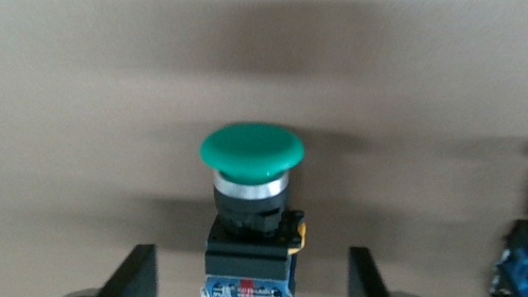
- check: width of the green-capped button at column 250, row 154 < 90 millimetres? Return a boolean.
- true
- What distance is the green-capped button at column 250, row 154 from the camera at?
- approx. 0.150 metres
